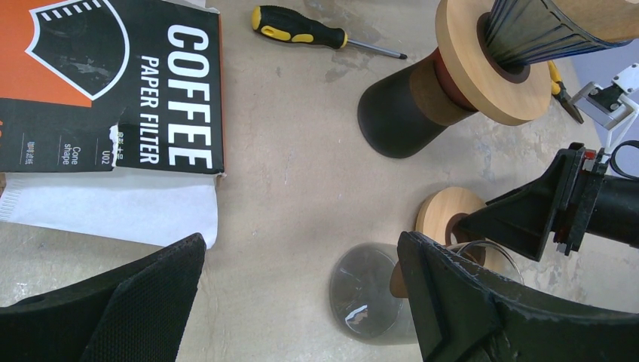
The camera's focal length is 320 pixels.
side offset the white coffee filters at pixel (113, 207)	119 millimetres to the left
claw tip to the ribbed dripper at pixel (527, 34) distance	190 millimetres
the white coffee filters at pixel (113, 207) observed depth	194 millimetres
